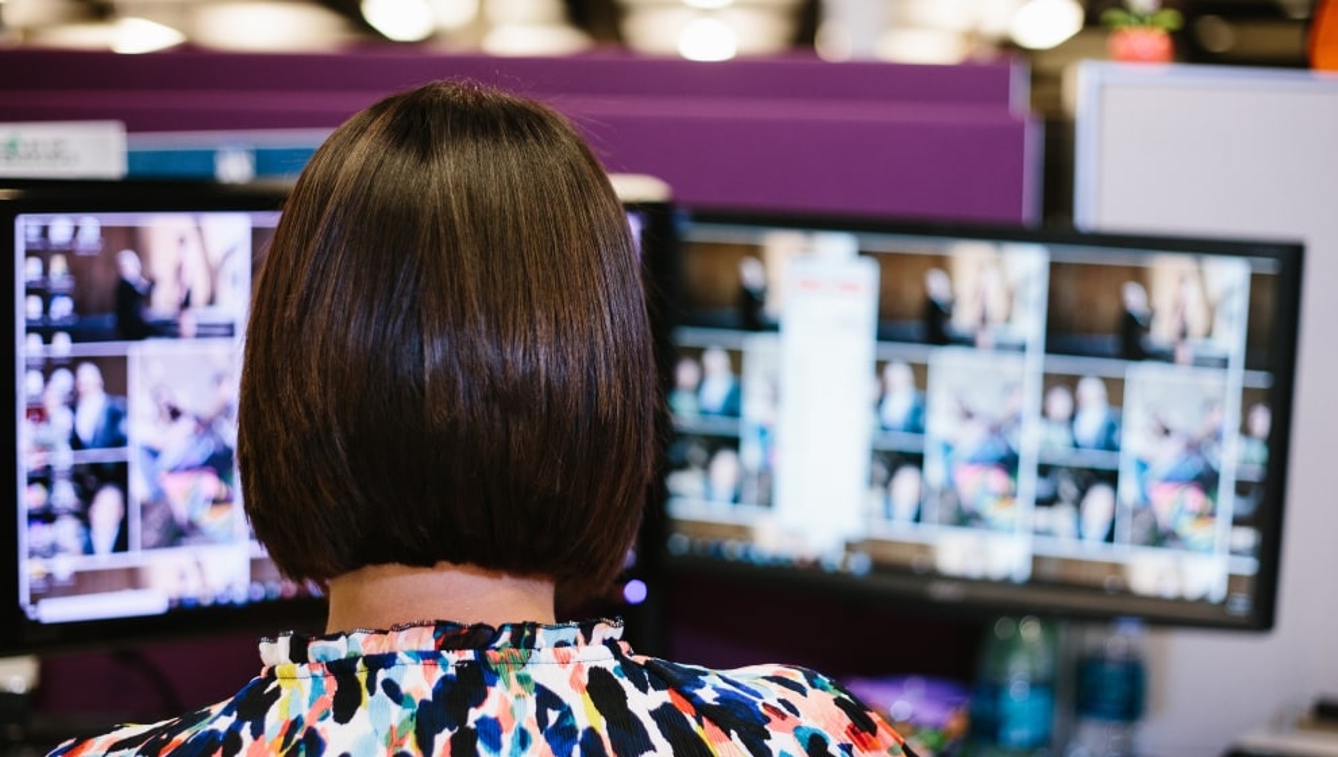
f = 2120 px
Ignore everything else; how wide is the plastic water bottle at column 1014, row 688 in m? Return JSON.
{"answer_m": 0.07}
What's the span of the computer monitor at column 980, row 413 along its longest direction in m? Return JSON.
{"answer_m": 0.50}
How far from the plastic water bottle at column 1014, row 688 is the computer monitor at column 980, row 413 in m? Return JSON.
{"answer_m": 0.26}
